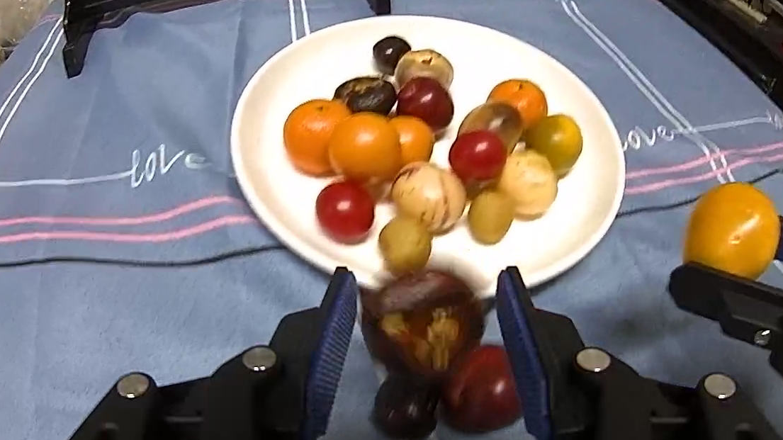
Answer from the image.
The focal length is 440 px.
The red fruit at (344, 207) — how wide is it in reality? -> ~0.030 m.
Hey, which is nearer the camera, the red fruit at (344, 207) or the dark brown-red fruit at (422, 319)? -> The dark brown-red fruit.
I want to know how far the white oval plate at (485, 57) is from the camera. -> ~0.355 m.
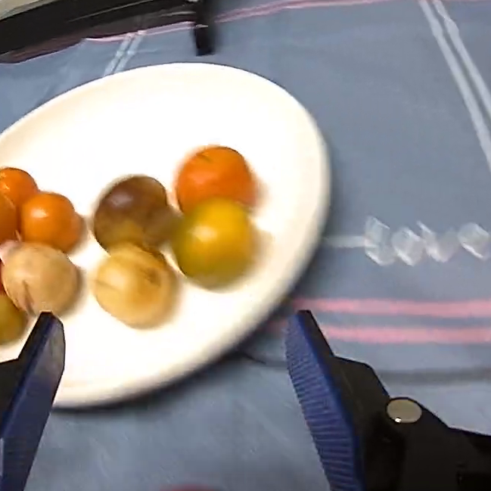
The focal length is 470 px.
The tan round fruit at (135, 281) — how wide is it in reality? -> ~0.038 m.
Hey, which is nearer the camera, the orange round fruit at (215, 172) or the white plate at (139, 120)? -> The orange round fruit.
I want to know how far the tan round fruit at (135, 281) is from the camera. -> ~0.205 m.
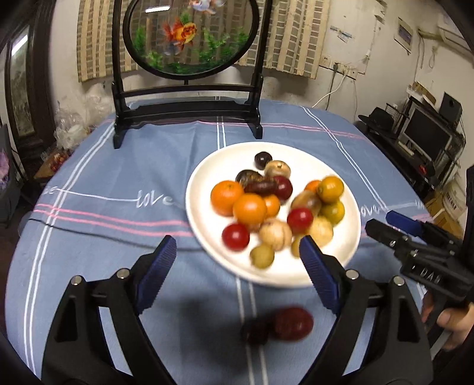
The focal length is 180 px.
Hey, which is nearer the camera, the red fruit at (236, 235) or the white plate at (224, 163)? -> The red fruit.
